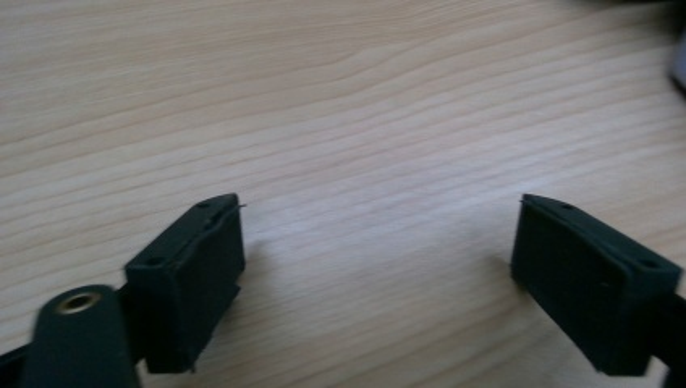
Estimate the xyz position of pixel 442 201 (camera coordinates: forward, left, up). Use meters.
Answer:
(0.112, -0.032, -0.002)

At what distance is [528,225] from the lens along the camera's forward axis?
0.277 ft

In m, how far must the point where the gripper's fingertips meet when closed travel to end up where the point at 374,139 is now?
0.03

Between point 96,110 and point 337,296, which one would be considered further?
point 96,110

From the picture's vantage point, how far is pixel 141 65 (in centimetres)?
14.3

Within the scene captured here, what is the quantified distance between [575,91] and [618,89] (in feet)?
0.06

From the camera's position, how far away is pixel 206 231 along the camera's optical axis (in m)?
0.07

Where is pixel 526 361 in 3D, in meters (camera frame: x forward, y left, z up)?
(0.090, -0.047, -0.043)

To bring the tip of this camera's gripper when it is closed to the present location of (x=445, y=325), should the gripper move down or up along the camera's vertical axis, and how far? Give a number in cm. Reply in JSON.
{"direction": "down", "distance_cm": 2.8}

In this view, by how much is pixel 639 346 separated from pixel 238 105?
0.13 meters

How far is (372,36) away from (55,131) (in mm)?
128

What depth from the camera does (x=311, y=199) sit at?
0.369 ft

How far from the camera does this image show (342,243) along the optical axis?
10.6 cm

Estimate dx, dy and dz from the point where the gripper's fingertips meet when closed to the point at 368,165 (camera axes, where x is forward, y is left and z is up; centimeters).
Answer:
(0.5, 0.1, 1.7)

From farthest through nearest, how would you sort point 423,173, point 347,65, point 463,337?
point 347,65 > point 423,173 > point 463,337

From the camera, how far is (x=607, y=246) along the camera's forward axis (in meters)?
0.07

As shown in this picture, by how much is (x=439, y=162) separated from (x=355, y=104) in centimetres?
3.9

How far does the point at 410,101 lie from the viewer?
0.434ft

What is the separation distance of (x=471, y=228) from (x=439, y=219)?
0.033 ft

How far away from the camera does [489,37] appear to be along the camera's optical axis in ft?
0.49

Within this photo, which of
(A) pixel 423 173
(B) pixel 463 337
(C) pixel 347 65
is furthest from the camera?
(C) pixel 347 65

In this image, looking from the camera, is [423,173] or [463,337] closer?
[463,337]

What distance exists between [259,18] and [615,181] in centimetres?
15.4

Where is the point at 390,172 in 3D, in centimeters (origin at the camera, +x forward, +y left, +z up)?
(11.8, -1.6, 0.7)

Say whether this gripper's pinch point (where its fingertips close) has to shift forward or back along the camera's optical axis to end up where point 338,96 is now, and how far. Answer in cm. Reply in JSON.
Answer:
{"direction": "forward", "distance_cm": 2.0}

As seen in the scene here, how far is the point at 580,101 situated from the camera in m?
0.13

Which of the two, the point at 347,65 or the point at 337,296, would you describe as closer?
the point at 337,296
